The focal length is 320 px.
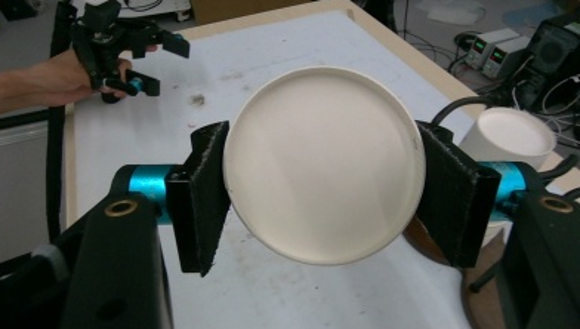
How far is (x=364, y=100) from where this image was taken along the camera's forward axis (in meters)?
0.10

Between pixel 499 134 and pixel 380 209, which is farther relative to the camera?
pixel 499 134

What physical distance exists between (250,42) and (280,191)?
0.54 m

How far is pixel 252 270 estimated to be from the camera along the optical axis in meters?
0.30

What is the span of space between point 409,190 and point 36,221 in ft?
3.58

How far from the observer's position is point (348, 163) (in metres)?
0.10

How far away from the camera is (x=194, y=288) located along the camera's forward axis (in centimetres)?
29.6

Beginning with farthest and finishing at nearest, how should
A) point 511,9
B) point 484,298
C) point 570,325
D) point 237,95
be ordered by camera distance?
point 511,9 → point 237,95 → point 484,298 → point 570,325

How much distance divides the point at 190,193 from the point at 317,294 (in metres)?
0.24

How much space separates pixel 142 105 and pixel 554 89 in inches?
63.97

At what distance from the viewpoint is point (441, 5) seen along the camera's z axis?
209.4 centimetres

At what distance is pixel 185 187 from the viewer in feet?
0.25

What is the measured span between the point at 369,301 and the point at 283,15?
0.57 metres

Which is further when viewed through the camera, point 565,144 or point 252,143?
point 565,144

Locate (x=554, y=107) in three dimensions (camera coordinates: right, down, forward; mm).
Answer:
(1197, -259, 1436)

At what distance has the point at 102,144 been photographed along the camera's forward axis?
419 millimetres

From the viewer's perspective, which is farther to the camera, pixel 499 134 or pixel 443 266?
pixel 443 266

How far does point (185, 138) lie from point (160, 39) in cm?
14.6

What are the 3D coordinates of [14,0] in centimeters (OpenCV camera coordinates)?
(-135.9, -80.6, 157.9)

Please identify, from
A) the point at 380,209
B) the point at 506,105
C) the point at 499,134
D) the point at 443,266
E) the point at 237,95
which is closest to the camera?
the point at 380,209

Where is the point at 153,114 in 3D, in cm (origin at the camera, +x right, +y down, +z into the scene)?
(-19.4, -7.0, 45.4)

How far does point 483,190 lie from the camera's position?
75 mm

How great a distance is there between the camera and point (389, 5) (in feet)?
4.66
